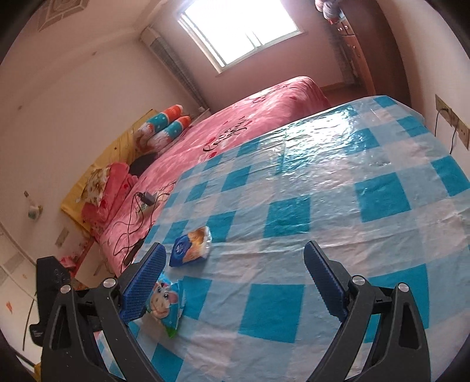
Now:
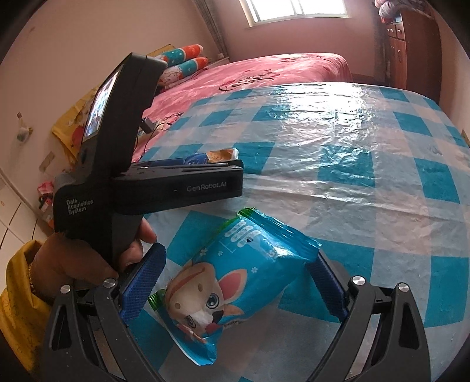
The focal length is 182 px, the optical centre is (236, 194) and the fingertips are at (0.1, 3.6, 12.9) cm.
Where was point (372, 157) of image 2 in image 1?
[310, 202]
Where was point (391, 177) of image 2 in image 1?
[326, 216]
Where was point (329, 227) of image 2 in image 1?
[269, 274]
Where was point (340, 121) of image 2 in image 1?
[287, 172]
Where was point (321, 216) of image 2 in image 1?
[264, 267]
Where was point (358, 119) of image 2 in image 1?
[303, 162]
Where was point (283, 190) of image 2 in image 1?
[239, 252]
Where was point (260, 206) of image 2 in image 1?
[225, 267]
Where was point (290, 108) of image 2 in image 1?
[250, 171]
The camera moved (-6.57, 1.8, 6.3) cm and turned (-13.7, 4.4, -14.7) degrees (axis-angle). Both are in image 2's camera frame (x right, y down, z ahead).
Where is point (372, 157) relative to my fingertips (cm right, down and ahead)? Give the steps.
In image 1: (310, 202)
Lens distortion: too large to triangulate
Depth ~ 14.4 cm
Right of the camera ~ 13.8 cm
Down from the camera ~ -3.7 cm
Offset = (right, down, depth) - fingertips = (13.8, -3.7, 14.4) - (0.1, 3.6, 12.9) = (13.7, -7.3, 1.5) cm
Would closing now pinch that exact spot? no
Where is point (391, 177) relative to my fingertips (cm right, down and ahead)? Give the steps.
In image 1: (326, 216)
Lens distortion: too large to triangulate
Depth ~ 12.2 cm
Right of the camera ~ 14.4 cm
Down from the camera ~ -1.6 cm
Offset = (right, down, depth) - fingertips = (14.4, -1.6, 12.2) - (0.1, 3.6, 12.9) = (14.3, -5.2, -0.7) cm
Would closing now pinch that exact spot? no
